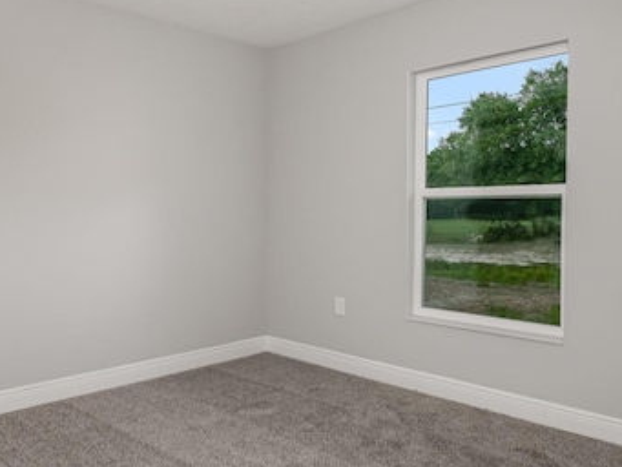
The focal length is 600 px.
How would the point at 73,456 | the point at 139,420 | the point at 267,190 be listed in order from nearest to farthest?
the point at 73,456, the point at 139,420, the point at 267,190

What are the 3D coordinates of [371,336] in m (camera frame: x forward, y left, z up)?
(3.97, -0.37, -0.66)

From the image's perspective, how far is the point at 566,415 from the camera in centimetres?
319

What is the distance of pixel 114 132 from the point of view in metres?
3.57

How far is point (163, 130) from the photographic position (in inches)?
152

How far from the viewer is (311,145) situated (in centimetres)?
428

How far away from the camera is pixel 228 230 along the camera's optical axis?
14.2 feet

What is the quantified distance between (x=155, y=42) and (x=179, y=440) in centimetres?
246

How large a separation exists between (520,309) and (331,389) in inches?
45.9

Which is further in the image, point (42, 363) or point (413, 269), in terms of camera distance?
point (413, 269)

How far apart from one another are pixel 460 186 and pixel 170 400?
209 cm

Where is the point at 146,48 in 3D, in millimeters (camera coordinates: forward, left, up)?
(3735, 1058, 1192)

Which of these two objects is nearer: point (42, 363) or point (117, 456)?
point (117, 456)

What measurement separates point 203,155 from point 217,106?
1.25 ft

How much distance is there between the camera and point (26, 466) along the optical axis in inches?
95.7

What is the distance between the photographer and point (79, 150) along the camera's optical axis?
11.1 ft

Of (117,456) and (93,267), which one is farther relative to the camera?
(93,267)

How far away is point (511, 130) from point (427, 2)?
904 millimetres

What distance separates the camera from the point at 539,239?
3407mm

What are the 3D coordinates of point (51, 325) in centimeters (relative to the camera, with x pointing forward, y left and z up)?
(329, 148, -53)

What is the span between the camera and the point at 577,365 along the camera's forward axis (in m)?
3.17

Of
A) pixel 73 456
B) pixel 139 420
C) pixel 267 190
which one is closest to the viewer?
pixel 73 456

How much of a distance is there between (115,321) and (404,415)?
1765 millimetres
